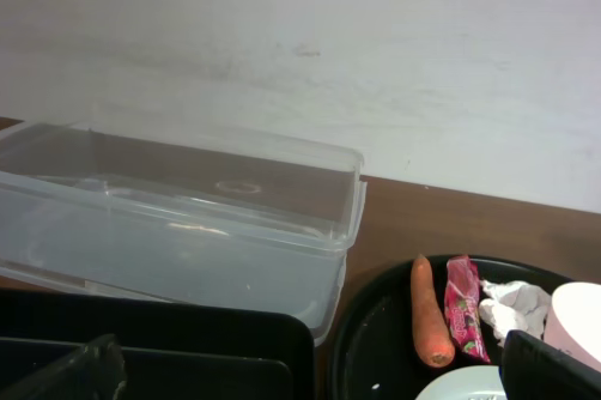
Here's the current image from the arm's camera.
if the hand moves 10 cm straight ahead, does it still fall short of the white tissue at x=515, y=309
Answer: yes
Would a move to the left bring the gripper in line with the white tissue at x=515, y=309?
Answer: no
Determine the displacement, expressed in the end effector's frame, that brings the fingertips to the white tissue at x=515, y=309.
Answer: right by 18.8 cm; down by 16.5 cm; forward by 21.7 cm
